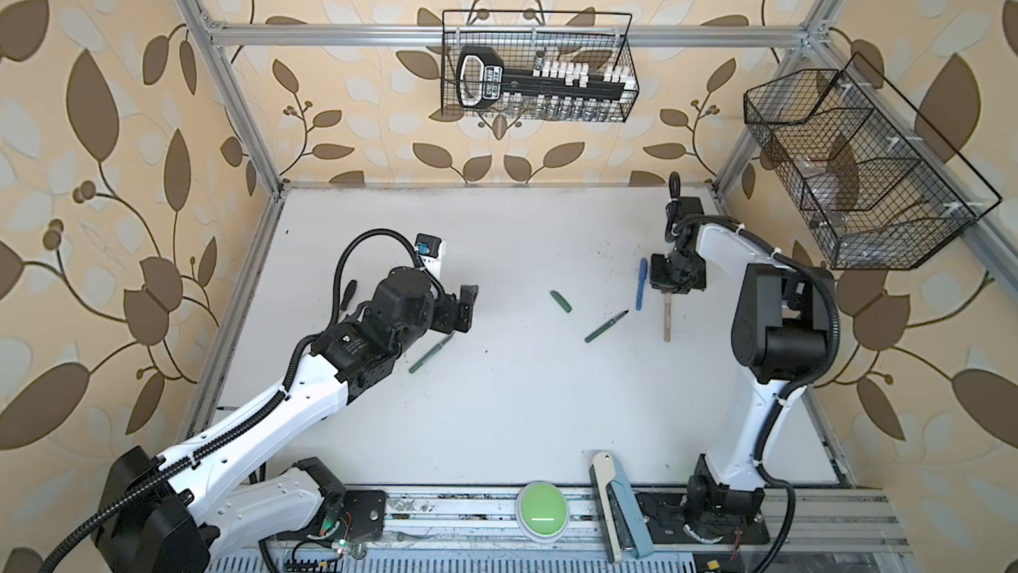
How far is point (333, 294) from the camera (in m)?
0.652
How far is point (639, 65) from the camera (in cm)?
99.7
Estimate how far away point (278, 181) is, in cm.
124.8
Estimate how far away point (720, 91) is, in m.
1.044
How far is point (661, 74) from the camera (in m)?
1.012
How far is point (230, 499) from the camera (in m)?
0.524
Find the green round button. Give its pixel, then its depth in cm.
(542, 514), 73.3 cm
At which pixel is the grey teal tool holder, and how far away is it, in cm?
(623, 527), 72.1 cm
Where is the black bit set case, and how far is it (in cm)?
(547, 89), 84.6 cm
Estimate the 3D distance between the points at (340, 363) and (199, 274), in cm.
56.7
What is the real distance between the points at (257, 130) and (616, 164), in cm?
89.6
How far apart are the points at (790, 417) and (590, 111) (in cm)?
57.9
